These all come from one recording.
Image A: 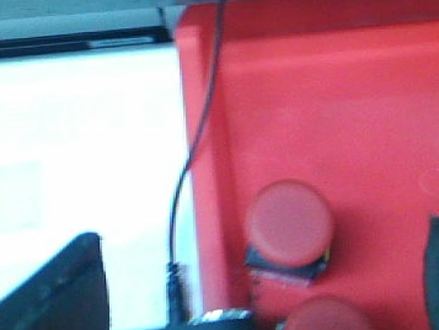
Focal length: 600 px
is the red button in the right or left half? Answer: Right.
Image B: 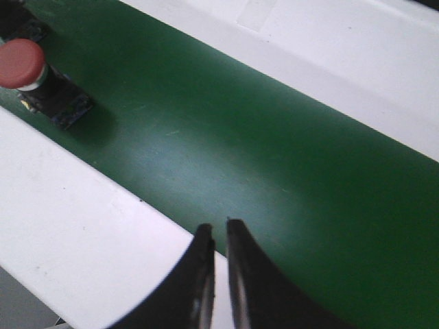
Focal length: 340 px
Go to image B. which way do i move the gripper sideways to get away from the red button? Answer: Right.
